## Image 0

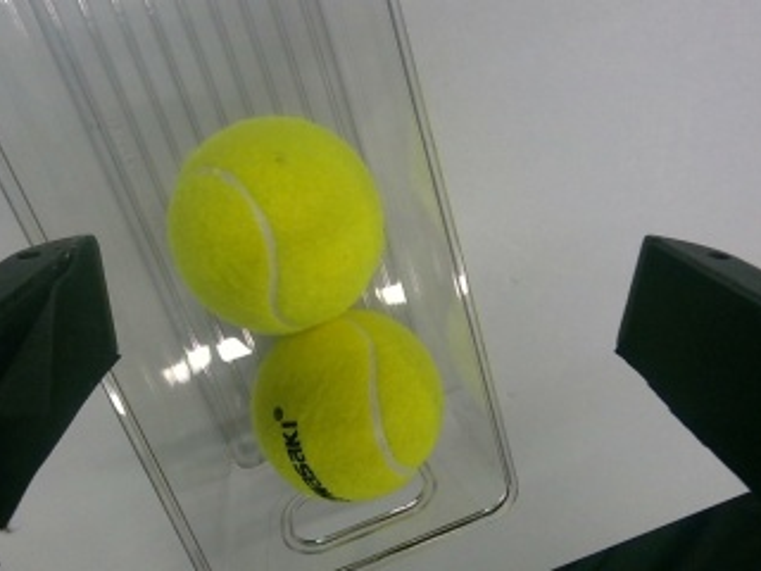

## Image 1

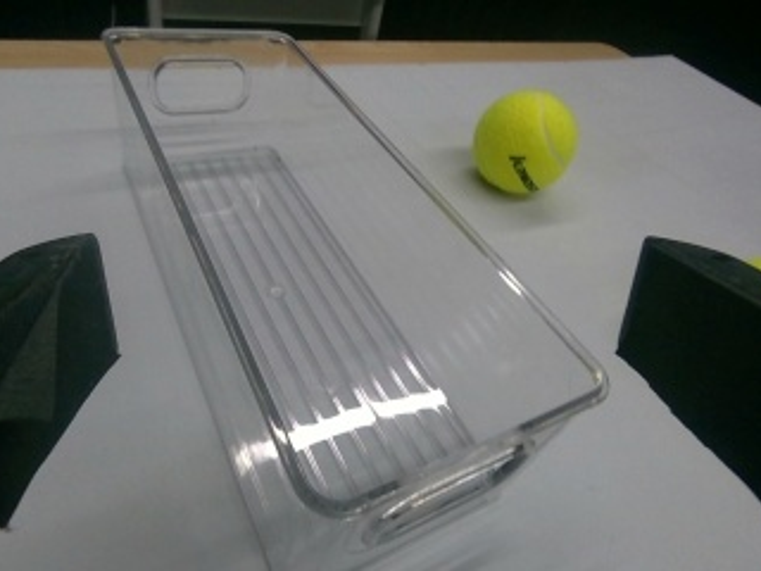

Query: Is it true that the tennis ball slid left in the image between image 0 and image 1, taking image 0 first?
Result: no
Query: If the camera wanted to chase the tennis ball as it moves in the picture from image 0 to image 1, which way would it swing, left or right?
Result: right
